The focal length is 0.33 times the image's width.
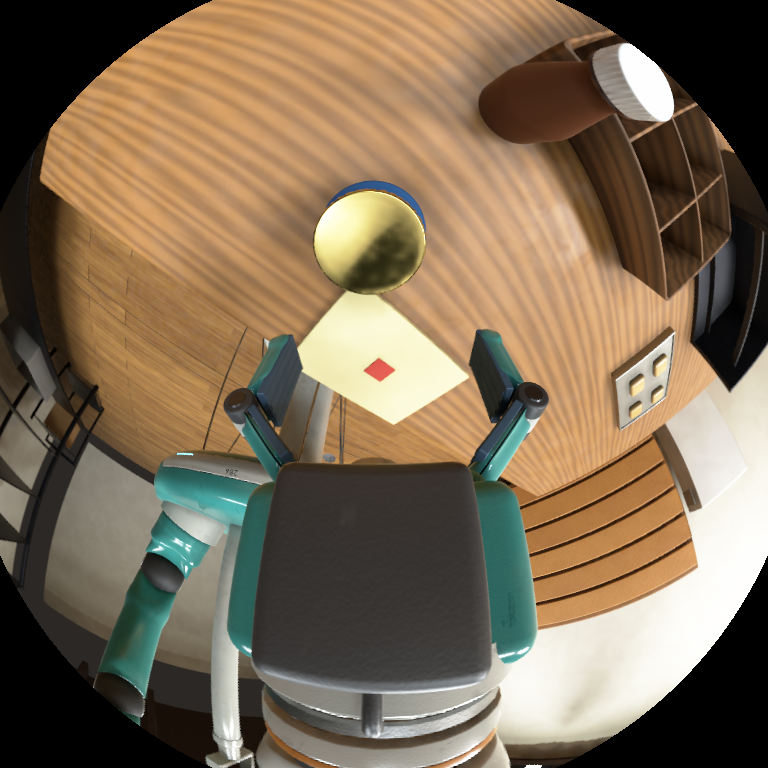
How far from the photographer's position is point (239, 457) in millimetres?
363

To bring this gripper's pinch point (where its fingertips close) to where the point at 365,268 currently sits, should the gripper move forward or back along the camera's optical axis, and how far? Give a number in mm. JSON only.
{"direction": "back", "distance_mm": 28}

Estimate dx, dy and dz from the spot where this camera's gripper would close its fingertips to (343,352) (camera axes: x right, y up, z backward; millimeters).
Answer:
(-40, 11, -111)

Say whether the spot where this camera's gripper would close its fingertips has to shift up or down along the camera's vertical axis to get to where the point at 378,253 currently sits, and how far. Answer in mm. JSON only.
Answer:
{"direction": "up", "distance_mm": 38}

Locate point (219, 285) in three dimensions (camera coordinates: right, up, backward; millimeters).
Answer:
(-157, 94, -194)

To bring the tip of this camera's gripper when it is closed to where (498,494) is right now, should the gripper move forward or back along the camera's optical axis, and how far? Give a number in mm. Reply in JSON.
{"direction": "back", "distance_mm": 83}

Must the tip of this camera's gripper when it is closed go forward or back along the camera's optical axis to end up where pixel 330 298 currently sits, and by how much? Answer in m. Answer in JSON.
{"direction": "forward", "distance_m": 0.077}

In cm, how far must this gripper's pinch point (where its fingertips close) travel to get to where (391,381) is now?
14.0

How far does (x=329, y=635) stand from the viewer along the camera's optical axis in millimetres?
19

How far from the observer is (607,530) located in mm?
1216

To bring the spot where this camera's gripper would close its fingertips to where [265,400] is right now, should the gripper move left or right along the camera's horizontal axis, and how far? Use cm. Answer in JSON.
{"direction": "left", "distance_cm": 5.1}

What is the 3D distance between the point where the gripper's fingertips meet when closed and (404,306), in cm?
9.9

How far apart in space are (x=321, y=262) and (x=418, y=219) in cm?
4.7

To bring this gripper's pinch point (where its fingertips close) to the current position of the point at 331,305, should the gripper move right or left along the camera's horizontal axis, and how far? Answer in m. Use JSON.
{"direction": "left", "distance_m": 0.047}

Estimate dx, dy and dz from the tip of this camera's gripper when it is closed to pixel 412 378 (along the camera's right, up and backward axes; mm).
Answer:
(30, -14, -136)

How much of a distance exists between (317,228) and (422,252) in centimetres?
4.7

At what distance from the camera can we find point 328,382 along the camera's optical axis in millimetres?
275

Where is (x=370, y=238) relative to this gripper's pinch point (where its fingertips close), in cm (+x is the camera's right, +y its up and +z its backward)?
(-0.6, 4.3, 3.8)

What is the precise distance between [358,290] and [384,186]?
58 mm

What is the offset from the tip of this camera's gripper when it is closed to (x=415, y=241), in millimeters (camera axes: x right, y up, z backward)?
(13, 42, 37)
